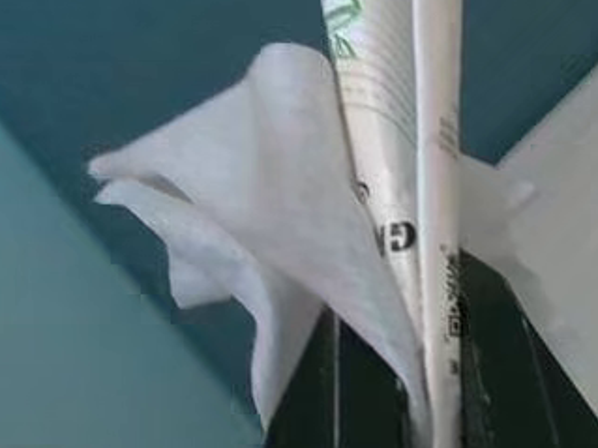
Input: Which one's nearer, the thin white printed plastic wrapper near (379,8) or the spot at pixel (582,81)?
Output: the thin white printed plastic wrapper near (379,8)
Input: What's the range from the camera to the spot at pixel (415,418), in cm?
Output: 7.4 cm
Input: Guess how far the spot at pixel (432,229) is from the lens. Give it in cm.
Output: 8.5 cm
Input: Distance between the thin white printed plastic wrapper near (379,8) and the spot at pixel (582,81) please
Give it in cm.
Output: 63.8 cm
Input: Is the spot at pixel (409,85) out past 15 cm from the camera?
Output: nope
